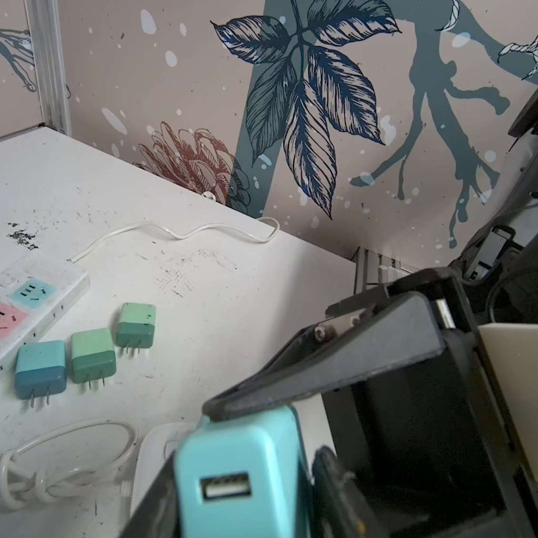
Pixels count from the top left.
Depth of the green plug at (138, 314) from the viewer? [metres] 0.386
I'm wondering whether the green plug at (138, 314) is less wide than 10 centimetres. yes
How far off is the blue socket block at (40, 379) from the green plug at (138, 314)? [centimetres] 11.5
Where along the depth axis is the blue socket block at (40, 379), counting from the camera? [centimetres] 30.6
